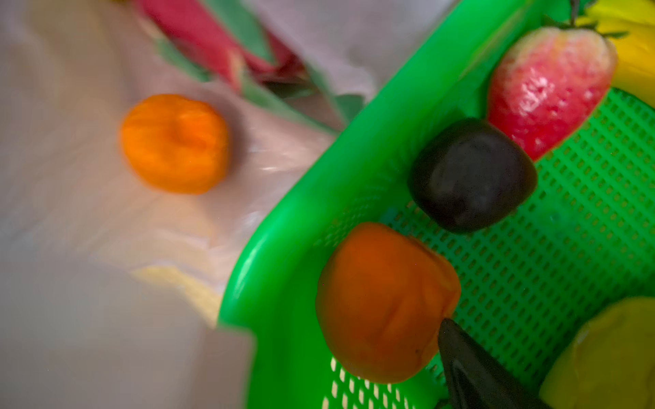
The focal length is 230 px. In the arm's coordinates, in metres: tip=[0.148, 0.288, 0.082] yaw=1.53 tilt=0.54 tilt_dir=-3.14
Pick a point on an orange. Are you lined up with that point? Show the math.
Orange: pixel (174, 132)
Going straight down, the gripper lands at: (332, 324)
Error right in the image ≈ -0.094 m
Error up in the image ≈ 0.092 m
Image right, in the arm's axes = (cos(yaw), sin(yaw)) = (cos(1.53), sin(1.53)) = (0.041, 0.999)
Image up, in the arm's axes = (-sin(yaw), cos(yaw)) = (-0.999, 0.041)
Move = error right × image right + error up × image up = -0.094 × (0.041, 0.999) + 0.092 × (-0.999, 0.041) = (-0.096, -0.090) m
Target = tip + move = (0.148, 0.288) + (-0.096, -0.090) = (0.052, 0.198) m
Distance to move = √((-0.096)² + (-0.090)²) = 0.132 m
Lined up (within 0.02 m)? 0.132 ≥ 0.02, so no
